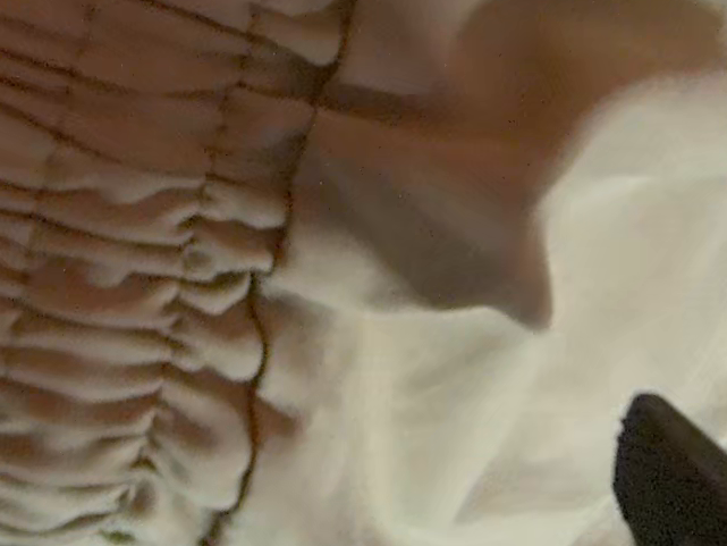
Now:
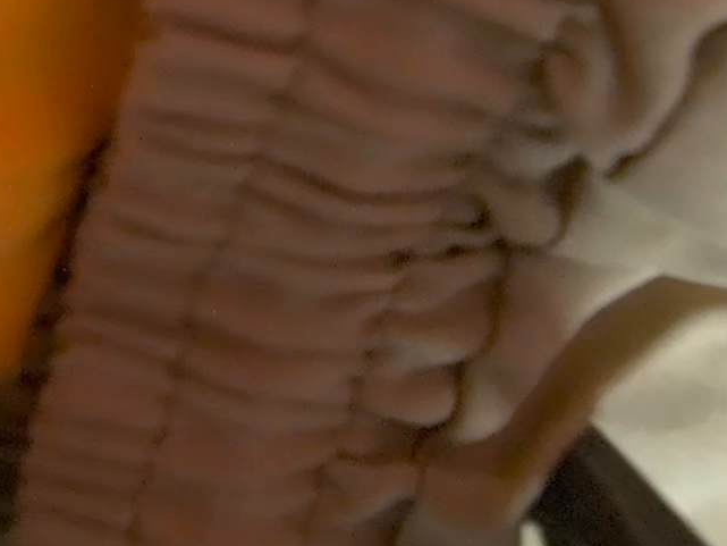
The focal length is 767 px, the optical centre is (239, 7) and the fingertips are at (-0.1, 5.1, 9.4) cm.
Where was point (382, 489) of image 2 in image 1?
[279, 120]
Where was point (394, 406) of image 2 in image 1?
[288, 39]
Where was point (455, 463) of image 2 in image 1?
[344, 107]
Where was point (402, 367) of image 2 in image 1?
[293, 1]
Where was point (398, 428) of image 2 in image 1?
[294, 66]
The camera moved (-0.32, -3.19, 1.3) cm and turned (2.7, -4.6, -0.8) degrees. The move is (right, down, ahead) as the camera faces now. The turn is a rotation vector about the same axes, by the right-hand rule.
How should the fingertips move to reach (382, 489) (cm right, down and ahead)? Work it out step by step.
Same point in image 1: (279, 120)
Lens distortion: small
With the camera's turn undone = (279, 120) rotated by (-2.7, 4.6, 0.8) degrees = (340, 159)
Shift in y = 159 − 489 = -330 px
Pixels from centre = 159 − 7 = 152 px
Depth = (focal length × move down − pixels from centre × move ahead) ÷ shift = (767 × (-3.19) − 152 × 1.3) ÷ (-330) = (-2446.73 − 197.6) ÷ (-330) = -2644.33 ÷ (-330) = 8.0 cm
Right of the camera ≈ 1.5 cm
Down from the camera ≈ 4.7 cm
From the fingertips = (right, down, depth) − fingertips = (1.5, 4.7, 8.0) − (-0.1, 5.1, 9.4) = (1.6, -0.4, -1.4) cm
Between the fingers? yes
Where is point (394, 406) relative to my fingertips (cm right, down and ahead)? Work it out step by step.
Same point in image 1: (288, 39)
Lens distortion: small
With the camera's turn undone = (288, 39) rotated by (-2.7, 4.6, 0.8) degrees = (350, 77)
Shift in y = 77 − 406 = -329 px
Pixels from centre = 77 − 7 = 70 px
Depth = (focal length × move down − pixels from centre × move ahead) ÷ shift = (767 × (-3.19) − 70 × 1.3) ÷ (-329) = (-2446.73 − 91) ÷ (-329) = -2537.73 ÷ (-329) = 7.7 cm
Right of the camera ≈ 1.6 cm
Down from the camera ≈ 3.8 cm
From the fingertips = (right, down, depth) − fingertips = (1.6, 3.8, 7.7) − (-0.1, 5.1, 9.4) = (1.7, -1.3, -1.7) cm
Between the fingers? no
